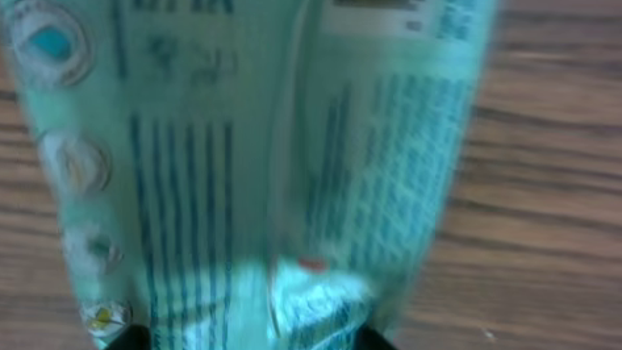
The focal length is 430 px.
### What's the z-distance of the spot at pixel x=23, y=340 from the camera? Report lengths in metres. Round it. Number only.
0.12

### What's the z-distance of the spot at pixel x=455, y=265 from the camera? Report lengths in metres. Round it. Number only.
0.11

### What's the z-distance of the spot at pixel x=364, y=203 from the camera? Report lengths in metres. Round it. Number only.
0.10

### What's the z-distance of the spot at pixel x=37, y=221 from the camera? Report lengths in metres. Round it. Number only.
0.10

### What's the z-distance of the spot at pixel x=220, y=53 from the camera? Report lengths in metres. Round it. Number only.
0.08

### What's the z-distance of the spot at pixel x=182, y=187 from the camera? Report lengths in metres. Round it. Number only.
0.09

